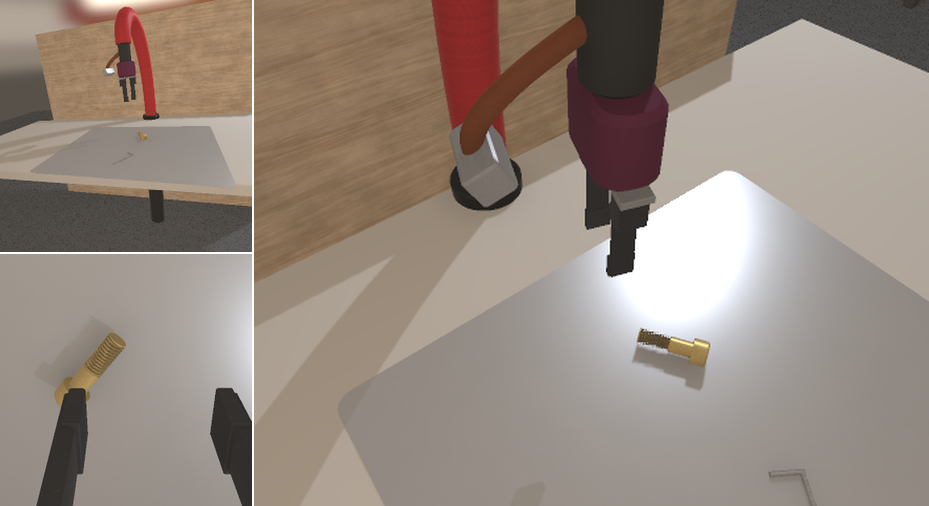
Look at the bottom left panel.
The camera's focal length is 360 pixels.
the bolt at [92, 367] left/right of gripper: left
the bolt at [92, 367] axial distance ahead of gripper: 12.3 cm
